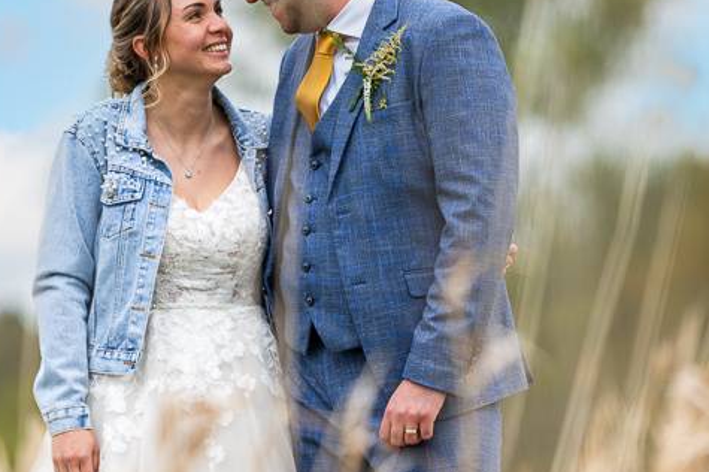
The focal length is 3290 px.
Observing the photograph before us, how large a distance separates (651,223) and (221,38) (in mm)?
9393

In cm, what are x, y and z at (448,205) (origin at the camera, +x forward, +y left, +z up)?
(554, -16, 5)

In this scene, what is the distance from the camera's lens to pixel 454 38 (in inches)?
224

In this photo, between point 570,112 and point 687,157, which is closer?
point 687,157

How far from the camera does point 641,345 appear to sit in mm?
13021

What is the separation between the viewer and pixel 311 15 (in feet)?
19.5

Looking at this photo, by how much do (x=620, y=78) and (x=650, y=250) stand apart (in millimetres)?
1332

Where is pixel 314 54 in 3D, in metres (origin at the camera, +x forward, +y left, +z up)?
(6.06, 0.07, 0.33)

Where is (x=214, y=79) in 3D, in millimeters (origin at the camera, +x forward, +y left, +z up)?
(6110, 260, 289)

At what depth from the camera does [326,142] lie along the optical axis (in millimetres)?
5859

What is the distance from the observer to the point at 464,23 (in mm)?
5732

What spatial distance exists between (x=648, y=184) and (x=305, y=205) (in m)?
8.56

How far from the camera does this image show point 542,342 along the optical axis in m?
14.4

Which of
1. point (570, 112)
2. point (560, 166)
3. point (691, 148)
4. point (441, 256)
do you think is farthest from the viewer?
point (570, 112)

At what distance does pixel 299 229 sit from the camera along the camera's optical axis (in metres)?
5.93

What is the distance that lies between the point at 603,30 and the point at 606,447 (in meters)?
13.3

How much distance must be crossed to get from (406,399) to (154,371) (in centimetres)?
55

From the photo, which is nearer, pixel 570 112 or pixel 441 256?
pixel 441 256

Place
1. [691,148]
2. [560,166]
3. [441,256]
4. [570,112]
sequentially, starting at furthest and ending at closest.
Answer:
[570,112] > [691,148] > [560,166] > [441,256]

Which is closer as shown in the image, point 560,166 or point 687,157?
point 560,166

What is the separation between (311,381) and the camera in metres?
5.86

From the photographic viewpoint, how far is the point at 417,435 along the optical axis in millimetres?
5549

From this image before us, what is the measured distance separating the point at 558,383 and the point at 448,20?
28.4 feet
